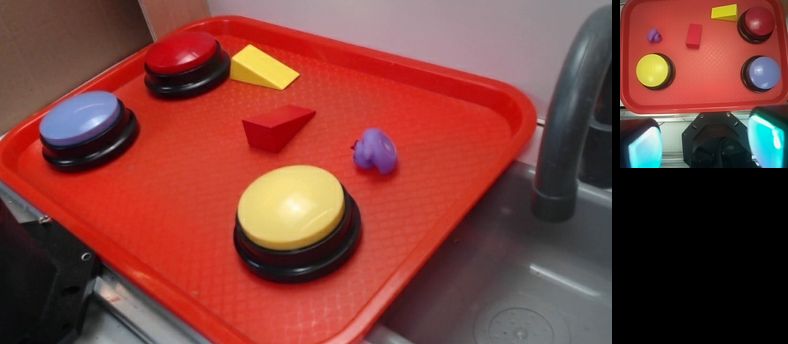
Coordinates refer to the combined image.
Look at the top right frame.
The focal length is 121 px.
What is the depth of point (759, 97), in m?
0.294
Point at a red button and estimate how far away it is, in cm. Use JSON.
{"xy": [757, 22], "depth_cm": 25.8}
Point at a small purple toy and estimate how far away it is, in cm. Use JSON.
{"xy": [654, 35], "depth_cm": 27.9}
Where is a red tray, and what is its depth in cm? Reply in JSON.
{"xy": [705, 98], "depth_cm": 29.2}
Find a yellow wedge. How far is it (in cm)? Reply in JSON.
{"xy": [725, 12], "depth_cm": 28.2}
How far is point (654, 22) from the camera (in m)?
0.300
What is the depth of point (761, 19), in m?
0.256
